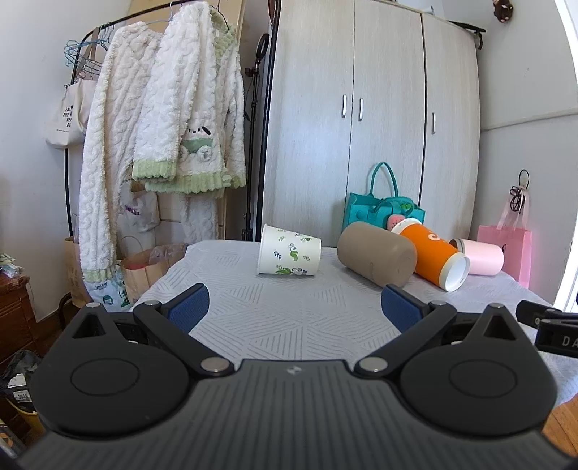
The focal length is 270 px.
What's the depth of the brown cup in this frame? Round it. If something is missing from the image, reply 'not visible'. 13 inches.
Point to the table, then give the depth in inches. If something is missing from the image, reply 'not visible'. (289, 317), 10 inches
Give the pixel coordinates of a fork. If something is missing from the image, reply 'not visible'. not visible
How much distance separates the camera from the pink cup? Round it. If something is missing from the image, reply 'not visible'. 15 inches.
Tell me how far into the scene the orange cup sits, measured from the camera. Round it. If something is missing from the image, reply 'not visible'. 14 inches.
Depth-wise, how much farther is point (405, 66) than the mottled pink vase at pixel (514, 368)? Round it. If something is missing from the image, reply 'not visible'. not visible
